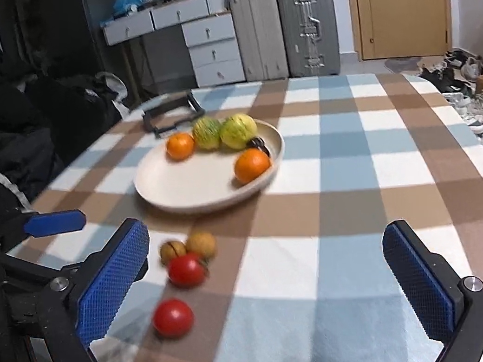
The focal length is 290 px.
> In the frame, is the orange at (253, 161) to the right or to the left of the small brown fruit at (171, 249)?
right
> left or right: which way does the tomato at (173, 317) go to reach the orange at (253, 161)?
right
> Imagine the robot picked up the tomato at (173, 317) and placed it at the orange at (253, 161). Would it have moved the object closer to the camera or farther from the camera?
farther
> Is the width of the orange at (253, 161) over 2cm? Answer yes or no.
yes
